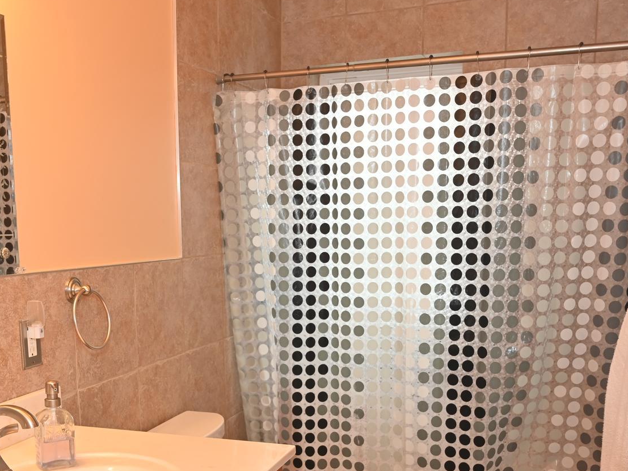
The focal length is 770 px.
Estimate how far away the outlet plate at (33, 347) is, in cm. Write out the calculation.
Opposite edges: (28, 319), (29, 368)
True span ≈ 11.6 cm
Span in pixels = sqrt((29 - 28)^2 + (368 - 319)^2) = 49 px
Distance from the camera = focal length * true span / span in pixels = 770 * 11.6 / 49 = 182.3 cm
